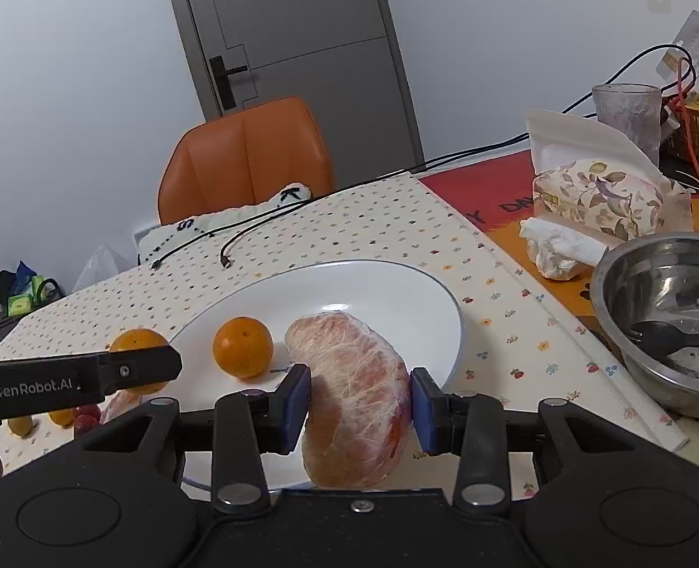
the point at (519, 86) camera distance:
95 centimeters
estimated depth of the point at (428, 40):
133 centimeters
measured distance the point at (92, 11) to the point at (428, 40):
143 centimeters
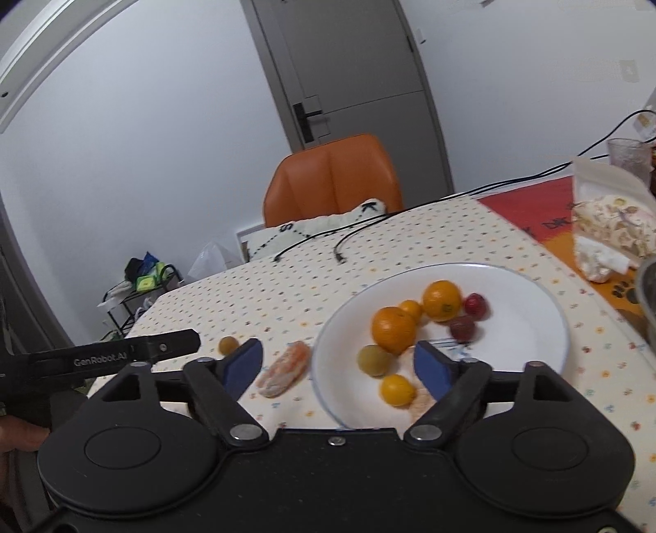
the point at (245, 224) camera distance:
180 centimeters
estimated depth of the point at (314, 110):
154 centimeters
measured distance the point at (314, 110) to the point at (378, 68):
45 centimeters
